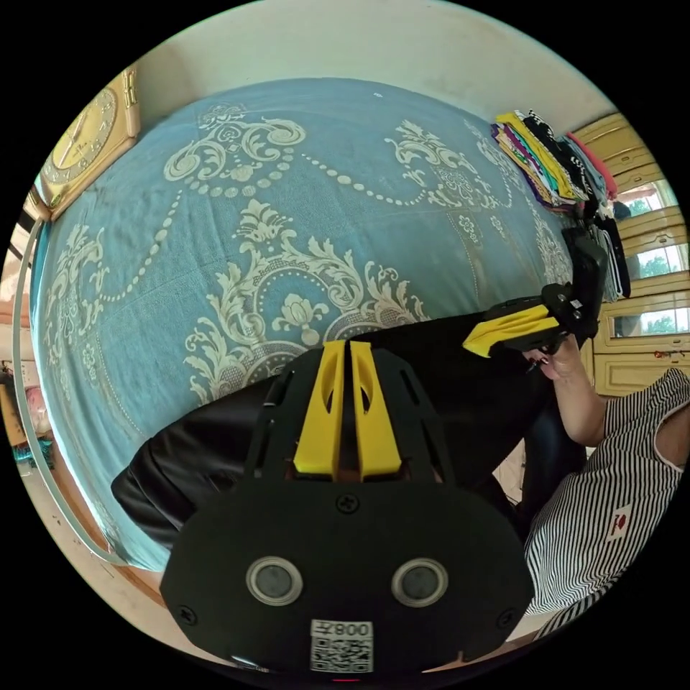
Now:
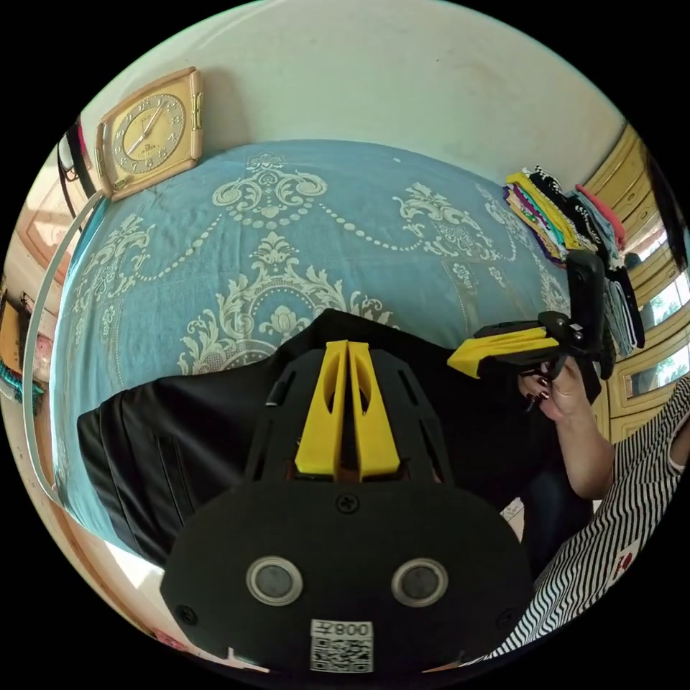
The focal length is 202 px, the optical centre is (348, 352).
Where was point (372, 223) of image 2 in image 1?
[369, 172]
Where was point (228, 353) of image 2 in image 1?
[247, 364]
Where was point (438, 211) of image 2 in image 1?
[435, 154]
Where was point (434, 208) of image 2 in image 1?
[430, 149]
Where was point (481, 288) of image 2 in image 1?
[485, 241]
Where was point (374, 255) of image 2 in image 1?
[379, 213]
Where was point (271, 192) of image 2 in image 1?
[237, 148]
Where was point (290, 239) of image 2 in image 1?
[278, 205]
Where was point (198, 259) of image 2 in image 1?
[168, 255]
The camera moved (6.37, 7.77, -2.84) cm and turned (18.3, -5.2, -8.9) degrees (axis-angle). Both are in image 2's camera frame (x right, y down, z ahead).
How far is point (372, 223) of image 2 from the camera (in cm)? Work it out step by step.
In image 1: (369, 172)
Lens distortion: too large to triangulate
Depth ≈ 43.1 cm
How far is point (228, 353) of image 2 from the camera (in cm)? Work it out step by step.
In image 1: (247, 364)
Lens distortion: too large to triangulate
Depth ≈ 29.1 cm
